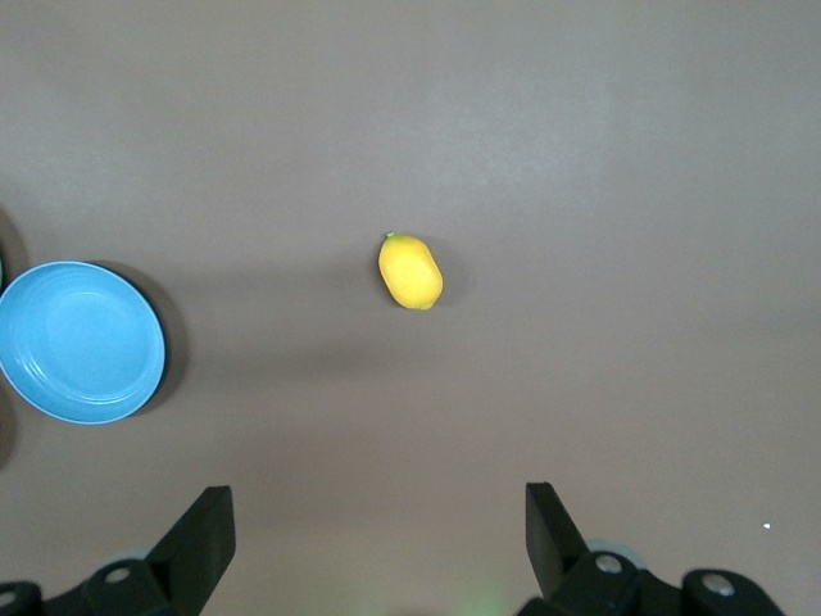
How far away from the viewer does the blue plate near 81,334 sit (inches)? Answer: Around 23.0in.
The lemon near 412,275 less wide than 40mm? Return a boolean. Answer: False
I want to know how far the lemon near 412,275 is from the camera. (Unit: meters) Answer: Around 0.530m.
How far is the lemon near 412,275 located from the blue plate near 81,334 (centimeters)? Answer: Around 40.3cm.
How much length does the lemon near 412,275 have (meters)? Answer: Around 0.094m.
